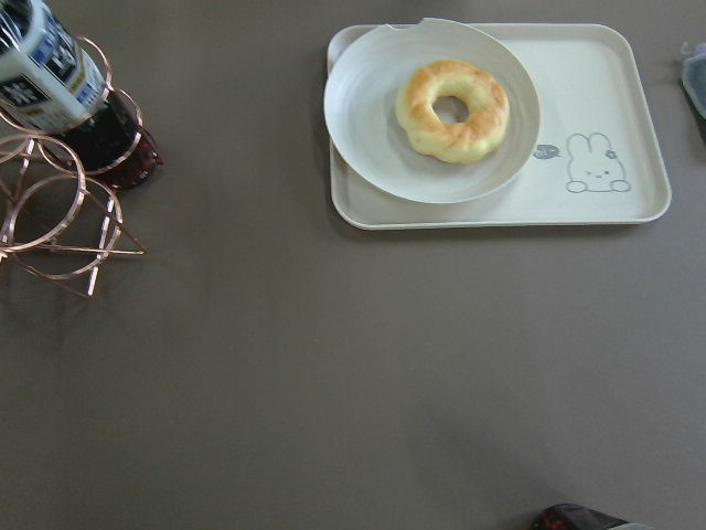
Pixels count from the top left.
What's the as-the-crow-flies distance from the spot at (298, 495) to the spot at (362, 491) (cm)? Round it.
Answer:
Approx. 5 cm
Estimate depth: the spot at (225, 269). Measure in cm. Round it.
Answer:
Approx. 44 cm
Give the depth of the spot at (362, 491) relative to the camera. Measure in cm. Round it.
Answer:
Approx. 39 cm
What's the distance from my viewpoint to the spot at (423, 278) (cm)? Round it.
Answer:
Approx. 45 cm
Would you say the spot at (77, 59) is behind the spot at (435, 278), depth-wise, from the camera's view? Yes or no?
Answer:
No
how about the spot at (296, 239), is it farther than 60 cm from the camera
Yes or no?
Answer:
No
